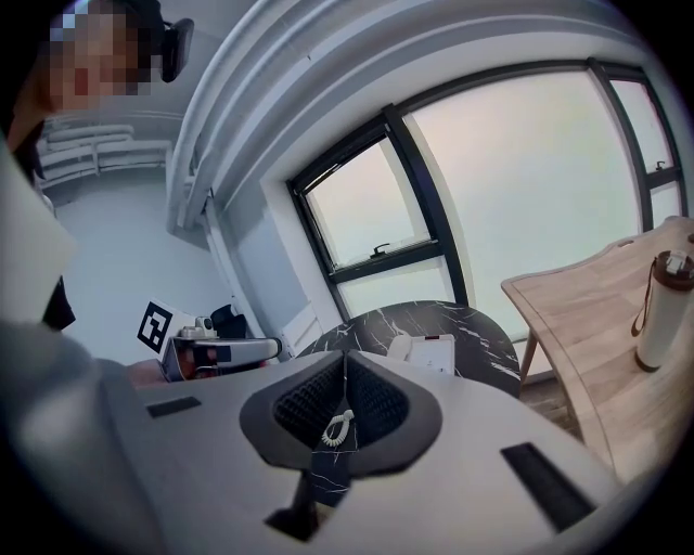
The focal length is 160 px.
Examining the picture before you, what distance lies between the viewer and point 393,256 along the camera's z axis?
106.6 centimetres

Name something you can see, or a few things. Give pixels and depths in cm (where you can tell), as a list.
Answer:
- cord [339, 427]
- telephone [426, 351]: 36.2 cm

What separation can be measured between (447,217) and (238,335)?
1.839m

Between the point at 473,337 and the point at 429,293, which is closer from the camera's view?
the point at 473,337

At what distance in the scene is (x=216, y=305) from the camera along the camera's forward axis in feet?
4.738

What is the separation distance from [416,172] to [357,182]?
1.396ft

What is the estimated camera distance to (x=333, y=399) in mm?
86

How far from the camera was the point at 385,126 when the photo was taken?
77.5 cm

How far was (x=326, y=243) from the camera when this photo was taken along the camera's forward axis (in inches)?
52.60

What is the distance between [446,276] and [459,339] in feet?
2.075

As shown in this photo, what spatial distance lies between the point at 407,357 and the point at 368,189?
103.8 cm

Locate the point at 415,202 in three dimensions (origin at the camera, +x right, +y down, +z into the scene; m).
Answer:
(0.419, -0.445, 0.927)

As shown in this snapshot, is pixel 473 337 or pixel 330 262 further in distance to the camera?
pixel 330 262

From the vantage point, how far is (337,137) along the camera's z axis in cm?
90.0

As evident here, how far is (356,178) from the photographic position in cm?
105.0

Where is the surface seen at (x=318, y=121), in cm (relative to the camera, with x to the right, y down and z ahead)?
(-16.2, -82.6, 69.4)

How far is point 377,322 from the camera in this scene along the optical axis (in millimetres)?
738

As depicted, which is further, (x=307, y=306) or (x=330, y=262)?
(x=330, y=262)
